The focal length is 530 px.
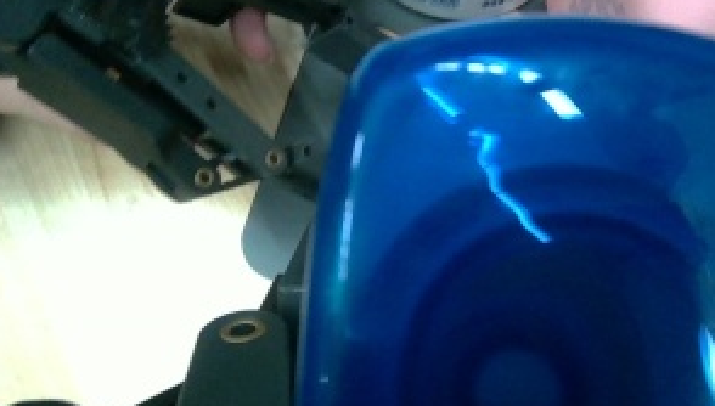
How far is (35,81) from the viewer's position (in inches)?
5.25

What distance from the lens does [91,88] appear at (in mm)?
135

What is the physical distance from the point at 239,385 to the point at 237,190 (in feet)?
0.509

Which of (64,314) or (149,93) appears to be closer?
(149,93)

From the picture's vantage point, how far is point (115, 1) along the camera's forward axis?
0.139 meters

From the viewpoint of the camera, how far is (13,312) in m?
0.211

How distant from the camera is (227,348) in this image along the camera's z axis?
7.3 cm

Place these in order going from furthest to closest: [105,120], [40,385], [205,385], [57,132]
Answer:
[57,132] > [40,385] > [105,120] > [205,385]

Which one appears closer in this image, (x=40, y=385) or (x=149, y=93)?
(x=149, y=93)

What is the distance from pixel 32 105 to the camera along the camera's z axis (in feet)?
0.517

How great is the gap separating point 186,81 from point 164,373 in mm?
111

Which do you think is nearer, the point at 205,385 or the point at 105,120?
the point at 205,385

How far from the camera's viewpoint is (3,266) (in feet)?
0.708

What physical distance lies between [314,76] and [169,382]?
0.131 m

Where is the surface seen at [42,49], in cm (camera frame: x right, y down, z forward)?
(-7.2, -3.5, 12.9)

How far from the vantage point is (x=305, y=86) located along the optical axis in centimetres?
22.1

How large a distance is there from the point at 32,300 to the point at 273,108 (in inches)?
4.65

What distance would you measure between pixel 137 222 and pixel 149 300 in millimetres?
31

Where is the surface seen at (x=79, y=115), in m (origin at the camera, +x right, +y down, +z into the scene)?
(-0.070, -0.022, 0.140)

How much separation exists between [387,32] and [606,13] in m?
0.092

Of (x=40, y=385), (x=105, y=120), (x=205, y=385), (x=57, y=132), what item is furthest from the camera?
(x=57, y=132)

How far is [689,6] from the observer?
0.135 metres

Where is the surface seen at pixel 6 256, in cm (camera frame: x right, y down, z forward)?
(-13.6, 2.1, 21.7)
